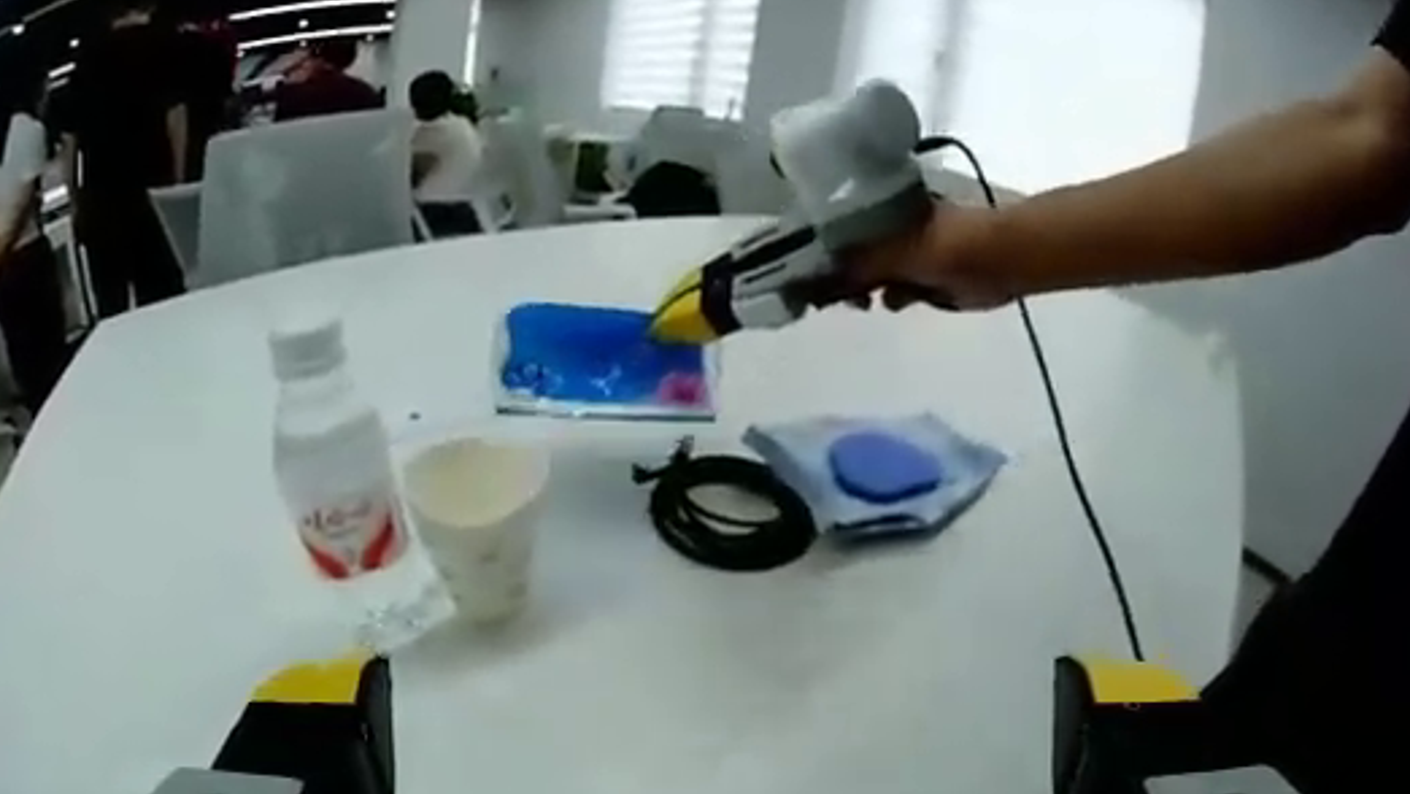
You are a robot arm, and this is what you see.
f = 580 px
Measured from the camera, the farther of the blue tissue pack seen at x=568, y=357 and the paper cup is the blue tissue pack.
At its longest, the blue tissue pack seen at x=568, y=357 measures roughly 14.3 centimetres.
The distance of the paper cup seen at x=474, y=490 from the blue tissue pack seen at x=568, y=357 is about 11.8 centimetres.
